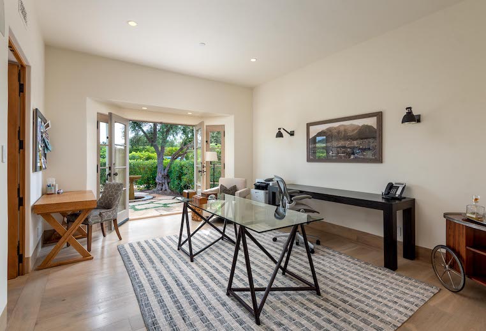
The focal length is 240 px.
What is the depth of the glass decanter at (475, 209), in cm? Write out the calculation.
Opposite edges: (475, 195), (475, 220)
Actual size across the line of sight ≈ 23.2 cm
Size in pixels = 220 - 195 = 25 px
Depth = focal length · actual size / size in pixels = 240 · 23.2 / 25 = 222.7 cm
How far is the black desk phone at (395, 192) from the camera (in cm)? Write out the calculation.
Opposite edges: (382, 192), (403, 192)
Actual size across the line of sight ≈ 27.3 cm
Size in pixels = 403 - 382 = 21 px
Depth = focal length · actual size / size in pixels = 240 · 27.3 / 21 = 312.0 cm
